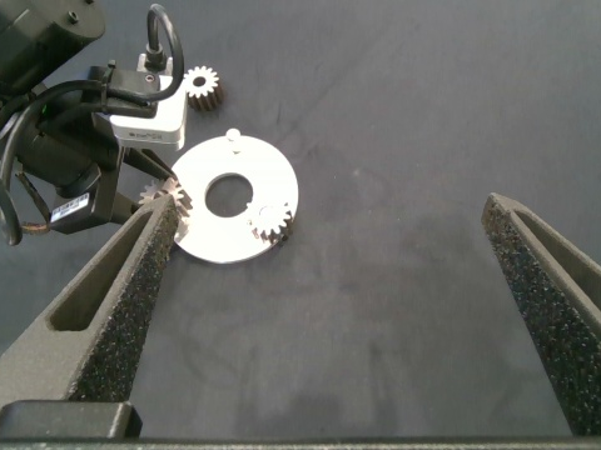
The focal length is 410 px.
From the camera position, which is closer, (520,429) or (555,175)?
(520,429)

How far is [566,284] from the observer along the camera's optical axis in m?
0.09

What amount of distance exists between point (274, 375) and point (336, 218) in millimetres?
156

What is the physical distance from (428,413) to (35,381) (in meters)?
0.33

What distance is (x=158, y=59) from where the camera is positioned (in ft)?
0.92

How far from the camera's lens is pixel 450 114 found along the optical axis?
436 millimetres

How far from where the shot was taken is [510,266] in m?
0.11

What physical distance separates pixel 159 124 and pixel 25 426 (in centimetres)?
22.9

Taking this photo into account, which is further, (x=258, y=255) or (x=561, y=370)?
(x=258, y=255)

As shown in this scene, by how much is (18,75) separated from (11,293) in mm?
256

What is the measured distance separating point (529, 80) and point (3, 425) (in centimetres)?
52.3

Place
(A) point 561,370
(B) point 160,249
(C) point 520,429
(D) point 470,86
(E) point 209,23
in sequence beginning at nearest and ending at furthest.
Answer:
(A) point 561,370 < (B) point 160,249 < (C) point 520,429 < (D) point 470,86 < (E) point 209,23

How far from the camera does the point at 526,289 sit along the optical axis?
10.3 centimetres

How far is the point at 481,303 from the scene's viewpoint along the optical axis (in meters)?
0.36

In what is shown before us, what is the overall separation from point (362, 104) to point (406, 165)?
0.09m

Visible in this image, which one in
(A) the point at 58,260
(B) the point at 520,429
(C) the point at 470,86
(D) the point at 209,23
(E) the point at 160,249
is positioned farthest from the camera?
(D) the point at 209,23

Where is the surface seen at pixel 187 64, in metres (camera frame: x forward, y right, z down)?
(0.477, -0.134, -0.190)

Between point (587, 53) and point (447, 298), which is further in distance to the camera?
point (587, 53)

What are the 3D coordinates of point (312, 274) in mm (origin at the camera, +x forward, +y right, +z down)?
(378, 11, 46)

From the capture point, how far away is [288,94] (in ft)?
1.49

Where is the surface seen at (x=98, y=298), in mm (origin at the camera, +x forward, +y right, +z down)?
(90, -45, 16)

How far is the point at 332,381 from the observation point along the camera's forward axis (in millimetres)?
344

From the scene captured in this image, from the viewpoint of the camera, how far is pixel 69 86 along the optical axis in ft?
0.79
